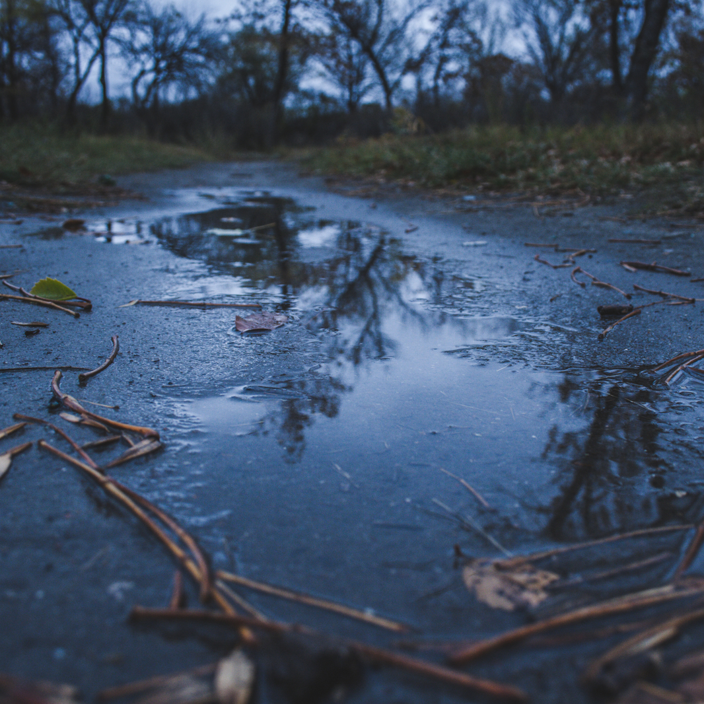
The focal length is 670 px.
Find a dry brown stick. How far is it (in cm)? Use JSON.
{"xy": [351, 644], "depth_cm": 32.9}
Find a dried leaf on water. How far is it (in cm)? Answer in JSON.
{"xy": [507, 584], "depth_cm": 37.7}
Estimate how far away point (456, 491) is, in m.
0.455
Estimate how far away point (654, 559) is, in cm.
39.4
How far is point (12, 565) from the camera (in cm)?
37.4
